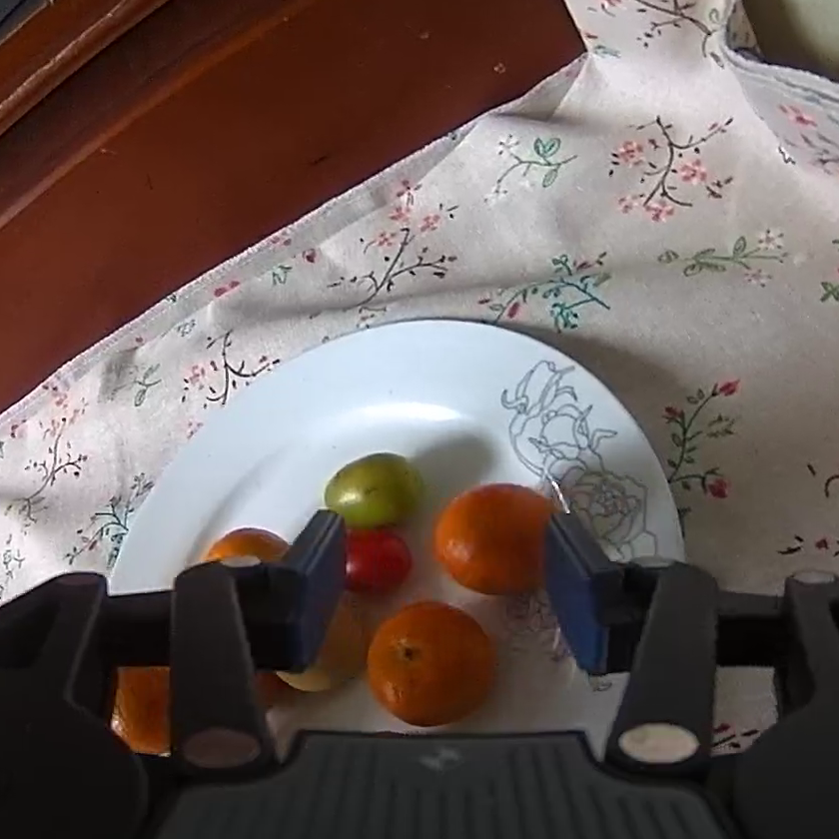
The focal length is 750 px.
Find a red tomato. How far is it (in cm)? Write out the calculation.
Pixel: (379, 563)
Edges: (379, 528), (379, 593)
Apparent size = 593 - 528 = 65 px
Actual size ~ 1.9 cm
Depth = focal length * actual size / apparent size = 750 * 1.9 / 65 = 21.9 cm
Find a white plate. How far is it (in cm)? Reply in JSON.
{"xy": [473, 401], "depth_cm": 23.5}
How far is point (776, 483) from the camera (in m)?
0.183
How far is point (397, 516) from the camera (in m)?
0.215
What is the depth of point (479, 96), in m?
0.309
